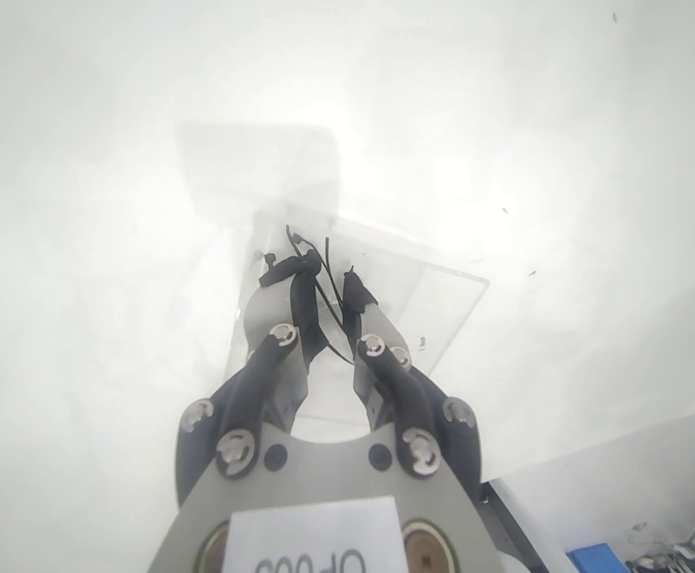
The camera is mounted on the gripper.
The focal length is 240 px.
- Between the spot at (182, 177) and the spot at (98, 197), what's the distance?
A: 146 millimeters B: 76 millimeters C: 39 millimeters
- C
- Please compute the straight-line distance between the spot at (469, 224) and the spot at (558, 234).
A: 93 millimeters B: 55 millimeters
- B
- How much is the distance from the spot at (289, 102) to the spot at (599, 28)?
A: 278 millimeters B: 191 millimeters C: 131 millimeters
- C
